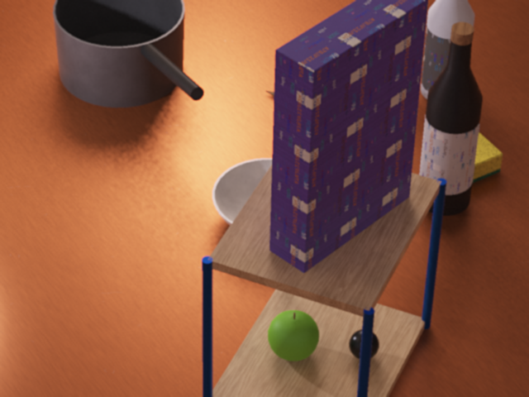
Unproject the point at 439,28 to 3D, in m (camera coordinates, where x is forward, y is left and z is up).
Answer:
(2.699, -0.260, 0.252)

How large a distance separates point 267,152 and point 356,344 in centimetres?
45.3

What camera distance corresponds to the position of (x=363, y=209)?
216.1 cm

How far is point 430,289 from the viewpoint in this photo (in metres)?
2.372

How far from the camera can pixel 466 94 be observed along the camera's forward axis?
2.464m

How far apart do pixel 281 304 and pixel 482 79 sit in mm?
609

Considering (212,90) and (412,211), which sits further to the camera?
(212,90)

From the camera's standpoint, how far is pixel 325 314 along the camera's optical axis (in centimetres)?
241.9

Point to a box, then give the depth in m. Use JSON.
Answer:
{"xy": [344, 126], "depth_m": 2.035}

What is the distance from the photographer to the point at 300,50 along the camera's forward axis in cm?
196.0

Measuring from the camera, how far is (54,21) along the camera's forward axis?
8.985 ft

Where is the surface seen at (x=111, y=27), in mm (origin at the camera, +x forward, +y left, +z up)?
(2897, 243, 272)

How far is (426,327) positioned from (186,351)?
0.322 meters

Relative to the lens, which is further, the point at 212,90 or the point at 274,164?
the point at 212,90

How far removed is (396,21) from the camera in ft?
6.596

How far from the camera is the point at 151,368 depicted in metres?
2.357

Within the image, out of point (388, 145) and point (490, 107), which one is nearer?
point (388, 145)

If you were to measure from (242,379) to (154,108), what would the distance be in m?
0.587
